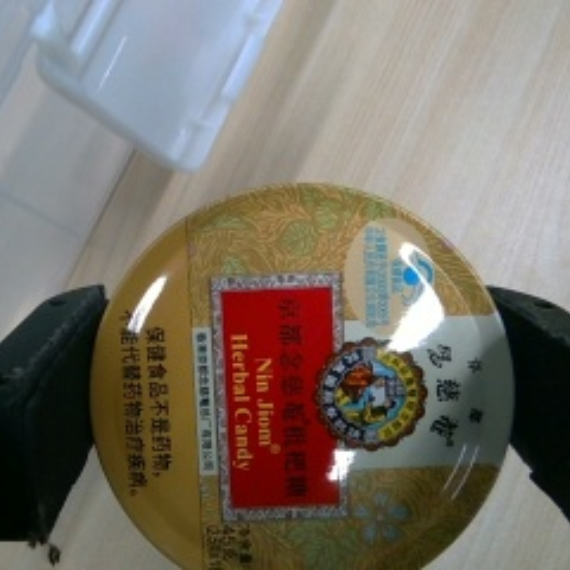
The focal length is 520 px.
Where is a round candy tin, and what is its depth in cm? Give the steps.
Location: (305, 369)
Edges: (93, 376), (511, 376)
Span in pixels = 511 - 93 = 418 px
Actual span: about 6.4 cm
Depth = focal length * actual span / span in pixels = 520 * 6.4 / 418 = 8.0 cm
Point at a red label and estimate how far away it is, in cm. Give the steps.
Location: (276, 319)
Edges: (277, 291), (282, 505)
Span in pixels = sqrt((282 - 277)^2 + (505 - 291)^2) = 214 px
Actual span: about 3.3 cm
Depth = focal length * actual span / span in pixels = 520 * 3.3 / 214 = 8.0 cm
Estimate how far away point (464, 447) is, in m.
0.077
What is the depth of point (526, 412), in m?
0.085
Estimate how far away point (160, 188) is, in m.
0.197
